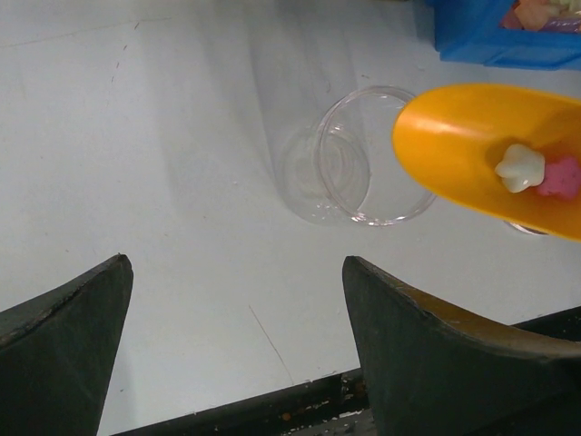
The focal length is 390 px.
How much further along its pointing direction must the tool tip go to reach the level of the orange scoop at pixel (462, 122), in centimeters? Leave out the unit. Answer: 7.7
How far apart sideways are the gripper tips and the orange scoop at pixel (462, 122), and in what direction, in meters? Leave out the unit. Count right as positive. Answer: 0.113
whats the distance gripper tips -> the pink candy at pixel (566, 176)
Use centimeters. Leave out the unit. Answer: 16.7
